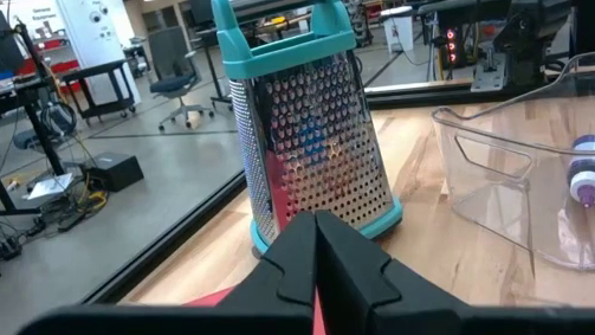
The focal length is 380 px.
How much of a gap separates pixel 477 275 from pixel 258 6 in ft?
0.92

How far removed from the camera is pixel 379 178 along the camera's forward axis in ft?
1.22

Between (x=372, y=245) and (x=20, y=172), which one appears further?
(x=20, y=172)

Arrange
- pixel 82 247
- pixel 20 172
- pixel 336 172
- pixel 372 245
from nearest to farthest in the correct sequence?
pixel 372 245, pixel 336 172, pixel 82 247, pixel 20 172

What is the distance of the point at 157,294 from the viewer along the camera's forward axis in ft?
1.24

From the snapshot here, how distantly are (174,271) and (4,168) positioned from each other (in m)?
4.22

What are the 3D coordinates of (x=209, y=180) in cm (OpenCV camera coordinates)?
(-63.1, 9.2, 272.8)

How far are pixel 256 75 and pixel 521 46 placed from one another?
51.8 cm

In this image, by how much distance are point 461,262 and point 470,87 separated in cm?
49.6

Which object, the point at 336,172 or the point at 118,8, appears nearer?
the point at 336,172

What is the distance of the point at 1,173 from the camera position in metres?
3.52

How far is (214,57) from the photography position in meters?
4.90

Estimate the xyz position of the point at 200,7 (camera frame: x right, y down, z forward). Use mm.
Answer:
(-1059, -1738, 4062)

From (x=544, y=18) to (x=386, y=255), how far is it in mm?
660

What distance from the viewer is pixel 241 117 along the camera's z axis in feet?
1.10

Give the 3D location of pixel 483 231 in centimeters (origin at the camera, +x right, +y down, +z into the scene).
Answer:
(17.1, 5.9, 36.2)

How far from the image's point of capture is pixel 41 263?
2.19 meters

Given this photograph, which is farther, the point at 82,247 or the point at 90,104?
the point at 90,104

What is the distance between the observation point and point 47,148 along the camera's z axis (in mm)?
2973

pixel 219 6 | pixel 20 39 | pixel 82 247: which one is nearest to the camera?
pixel 219 6

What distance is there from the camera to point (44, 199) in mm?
2850

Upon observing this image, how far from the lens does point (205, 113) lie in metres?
4.55

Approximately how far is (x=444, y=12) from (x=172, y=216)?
192.0 cm
